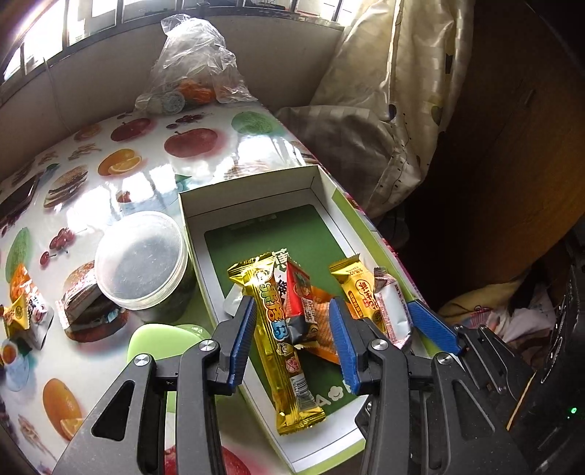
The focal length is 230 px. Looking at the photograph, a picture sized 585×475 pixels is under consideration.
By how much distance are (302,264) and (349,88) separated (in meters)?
0.574

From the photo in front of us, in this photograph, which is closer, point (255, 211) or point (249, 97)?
point (255, 211)

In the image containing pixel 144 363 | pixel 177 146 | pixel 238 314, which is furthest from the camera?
pixel 177 146

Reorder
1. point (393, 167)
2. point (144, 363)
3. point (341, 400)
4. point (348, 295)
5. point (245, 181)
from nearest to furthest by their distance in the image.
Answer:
point (144, 363) → point (341, 400) → point (348, 295) → point (245, 181) → point (393, 167)

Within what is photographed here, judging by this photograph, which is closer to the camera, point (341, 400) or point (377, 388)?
point (377, 388)

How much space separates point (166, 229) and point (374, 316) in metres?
0.165

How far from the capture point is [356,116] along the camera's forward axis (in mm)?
470

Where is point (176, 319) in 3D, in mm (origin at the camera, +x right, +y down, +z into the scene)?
(-91, 59, 156)

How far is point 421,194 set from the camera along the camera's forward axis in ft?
2.406

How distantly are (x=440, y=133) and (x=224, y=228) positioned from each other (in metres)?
0.579

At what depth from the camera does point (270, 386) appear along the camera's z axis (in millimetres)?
132

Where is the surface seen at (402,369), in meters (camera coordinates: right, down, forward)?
(0.039, 0.043, 0.062)

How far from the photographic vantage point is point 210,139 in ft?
0.965

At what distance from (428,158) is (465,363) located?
21.24 inches

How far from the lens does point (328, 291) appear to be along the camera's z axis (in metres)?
0.193

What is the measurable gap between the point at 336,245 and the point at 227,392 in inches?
7.00

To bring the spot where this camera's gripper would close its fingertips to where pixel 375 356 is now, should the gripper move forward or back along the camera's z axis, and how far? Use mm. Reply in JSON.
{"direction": "back", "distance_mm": 58}

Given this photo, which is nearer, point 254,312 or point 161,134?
point 254,312

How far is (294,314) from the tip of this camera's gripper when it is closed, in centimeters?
1.8

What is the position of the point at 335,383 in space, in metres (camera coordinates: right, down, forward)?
(0.035, 0.108, 0.151)

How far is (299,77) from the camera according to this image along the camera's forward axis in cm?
50.7

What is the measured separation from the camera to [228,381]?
0.066 m

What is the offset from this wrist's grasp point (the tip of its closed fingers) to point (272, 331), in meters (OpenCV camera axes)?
(-0.012, 0.022, 0.010)

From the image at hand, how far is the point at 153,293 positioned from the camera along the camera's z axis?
111 mm

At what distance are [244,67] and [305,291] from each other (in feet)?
1.844

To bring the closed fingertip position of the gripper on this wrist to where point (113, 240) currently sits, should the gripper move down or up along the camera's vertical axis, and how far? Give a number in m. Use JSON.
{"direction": "up", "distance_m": 0.038}

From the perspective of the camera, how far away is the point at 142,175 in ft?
0.768
